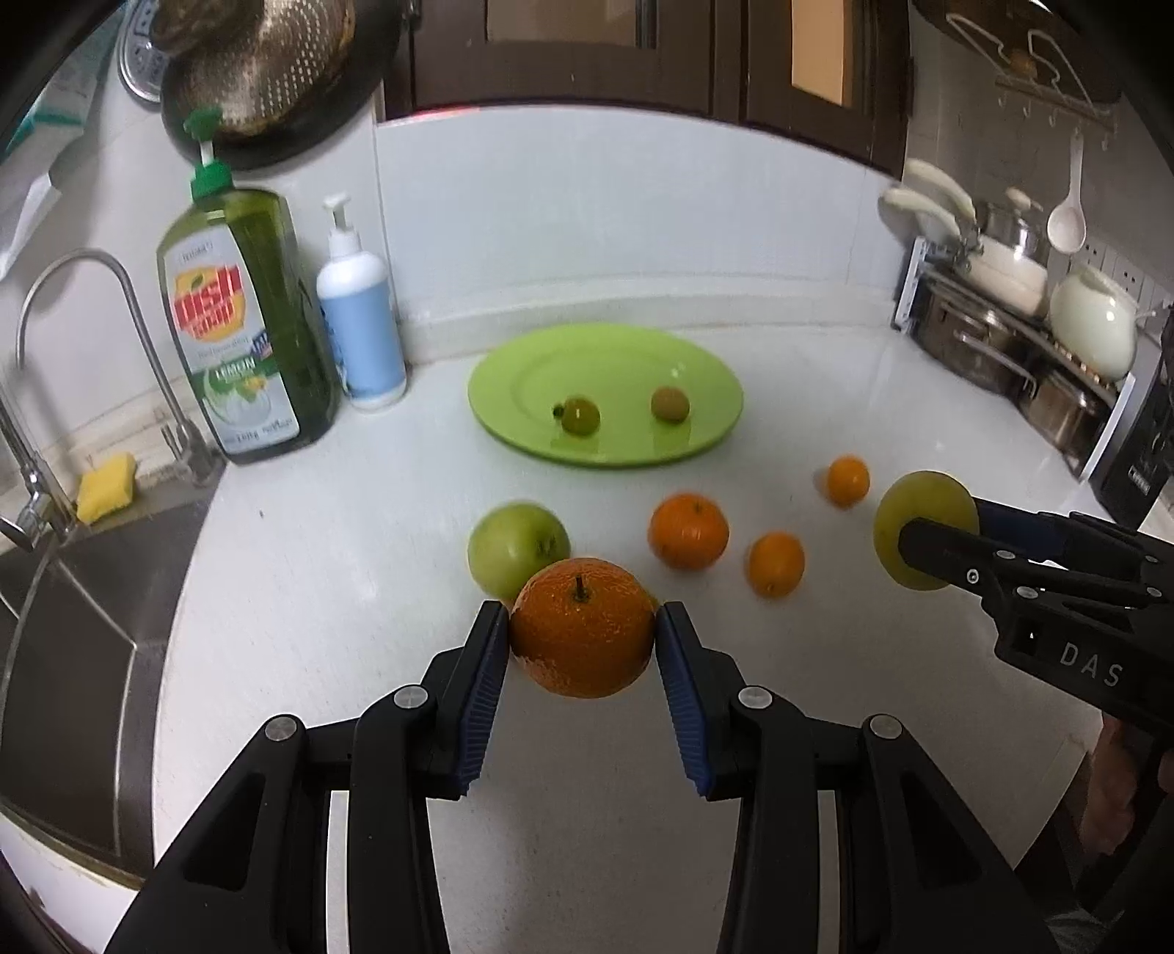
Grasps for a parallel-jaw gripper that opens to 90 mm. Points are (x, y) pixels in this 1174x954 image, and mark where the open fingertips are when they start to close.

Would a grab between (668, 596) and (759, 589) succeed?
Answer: No

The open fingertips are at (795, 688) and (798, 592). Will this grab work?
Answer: No

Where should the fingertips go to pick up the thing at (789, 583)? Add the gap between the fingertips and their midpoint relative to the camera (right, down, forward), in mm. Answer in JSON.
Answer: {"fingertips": [[728, 578], [809, 570]], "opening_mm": 50, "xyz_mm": [103, 41, 227]}

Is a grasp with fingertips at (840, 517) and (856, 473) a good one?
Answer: Yes

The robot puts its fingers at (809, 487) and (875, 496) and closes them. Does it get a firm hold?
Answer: Yes

